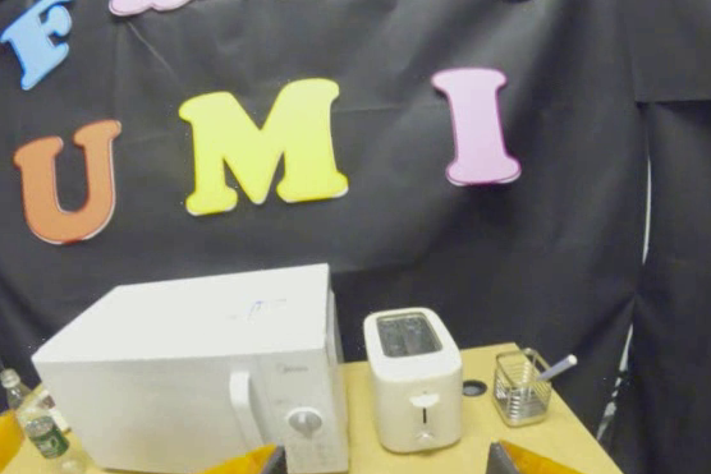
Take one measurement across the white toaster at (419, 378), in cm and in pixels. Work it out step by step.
True span ≈ 11.6 cm
Edge pixels: (373, 384), (461, 373)
Span in the image = √((461 − 373)² + (384 − 373)²) = 89 px
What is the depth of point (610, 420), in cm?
103.1
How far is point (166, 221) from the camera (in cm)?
78.2
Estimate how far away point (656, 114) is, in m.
0.69
